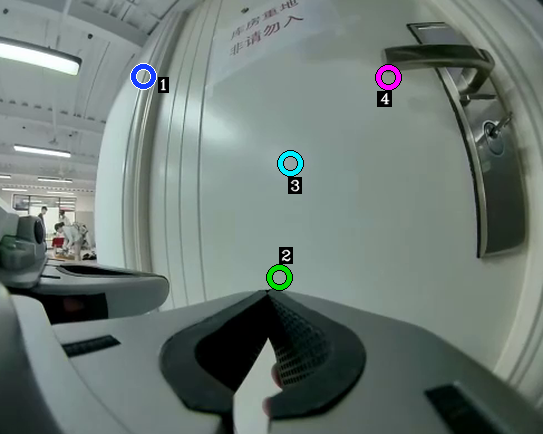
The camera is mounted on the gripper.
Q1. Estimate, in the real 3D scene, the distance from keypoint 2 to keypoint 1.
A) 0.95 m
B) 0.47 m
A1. A) 0.95 m

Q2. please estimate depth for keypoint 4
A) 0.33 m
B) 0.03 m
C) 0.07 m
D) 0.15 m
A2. D) 0.15 m

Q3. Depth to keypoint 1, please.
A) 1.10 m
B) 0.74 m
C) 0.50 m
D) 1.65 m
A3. C) 0.50 m

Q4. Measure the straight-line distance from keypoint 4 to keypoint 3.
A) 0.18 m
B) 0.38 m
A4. A) 0.18 m

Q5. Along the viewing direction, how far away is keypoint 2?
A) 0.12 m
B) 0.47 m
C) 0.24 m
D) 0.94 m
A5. C) 0.24 m

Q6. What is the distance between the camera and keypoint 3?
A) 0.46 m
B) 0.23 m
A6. B) 0.23 m

